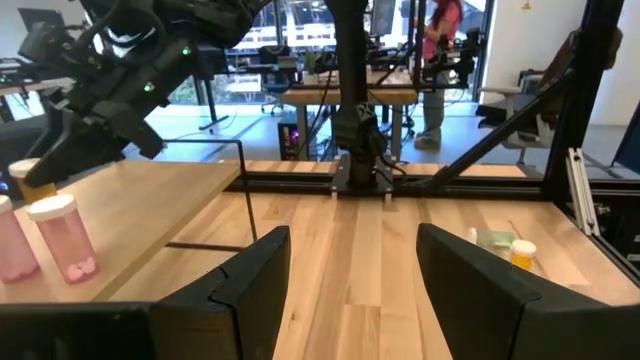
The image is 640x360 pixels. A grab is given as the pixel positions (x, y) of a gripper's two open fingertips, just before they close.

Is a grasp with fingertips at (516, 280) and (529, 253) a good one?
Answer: Yes

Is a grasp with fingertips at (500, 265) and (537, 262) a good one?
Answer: Yes

